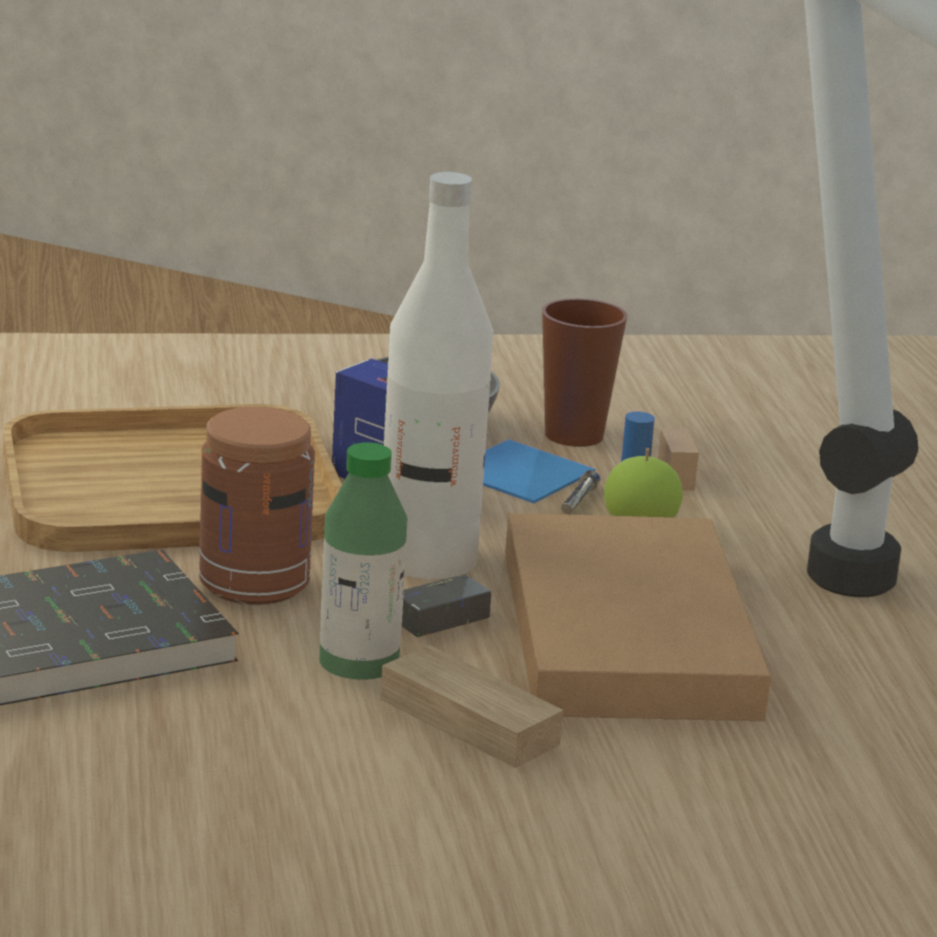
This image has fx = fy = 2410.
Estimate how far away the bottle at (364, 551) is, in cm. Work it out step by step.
Actual size ≈ 16.5 cm
Opposite edges: (358, 679), (370, 443)
Apparent size = √((370 - 358)² + (679 - 443)²) = 236 px
Depth = focal length × actual size / apparent size = 2410 × 16.5 / 236 = 168.5 cm
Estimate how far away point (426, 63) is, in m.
4.753
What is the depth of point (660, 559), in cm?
178.5
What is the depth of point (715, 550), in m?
1.806
